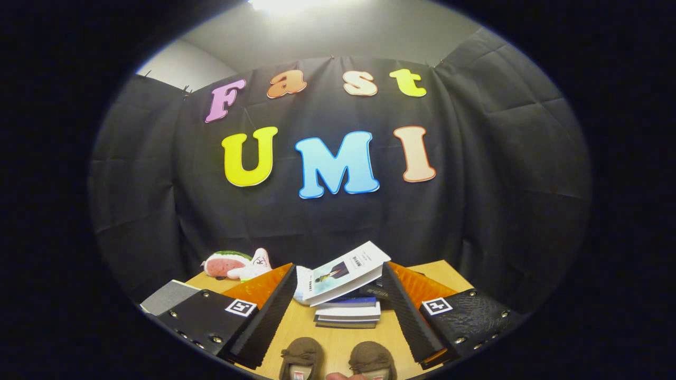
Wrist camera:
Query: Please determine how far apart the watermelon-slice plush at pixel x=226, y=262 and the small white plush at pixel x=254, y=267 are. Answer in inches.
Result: 6.7 inches
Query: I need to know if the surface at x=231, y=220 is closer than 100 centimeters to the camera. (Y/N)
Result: Y
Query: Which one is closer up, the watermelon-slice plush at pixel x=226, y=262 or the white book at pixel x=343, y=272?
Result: the white book
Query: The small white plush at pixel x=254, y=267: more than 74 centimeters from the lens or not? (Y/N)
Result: N
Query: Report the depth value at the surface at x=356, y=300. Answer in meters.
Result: 0.354 meters
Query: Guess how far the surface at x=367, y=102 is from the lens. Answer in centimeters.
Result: 74.9 centimeters
